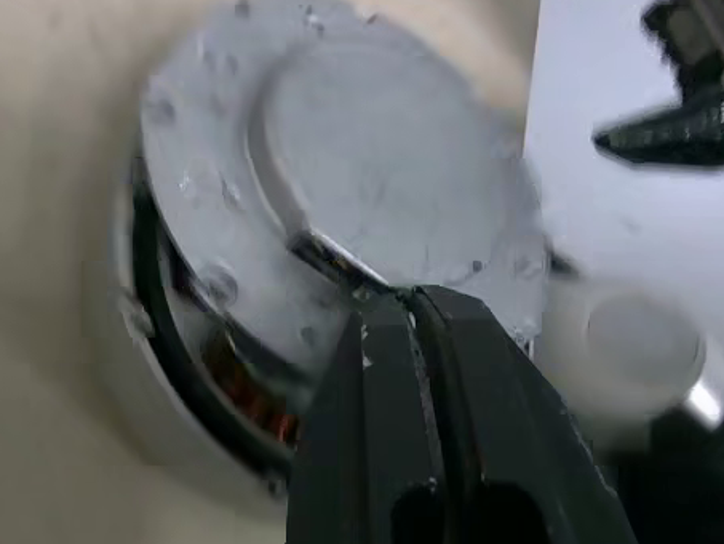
What distance separates the motor housing @ (170, 381) from the camera?
Answer: ~93 millimetres
Checking: how far is pixel (670, 405) from my camera right now?
Answer: ~284 millimetres
need distance pixel (208, 159) to the motor housing @ (170, 381)
Answer: ~35 millimetres
I want to know how far pixel (670, 405) is from pixel (51, 445).
Answer: ~262 millimetres
Given 700 millimetres, is pixel (596, 344) nearer the camera than that? Return a boolean.
Answer: true
Is pixel (338, 428) further back in the scene than pixel (39, 413)? Return a boolean.
Answer: false
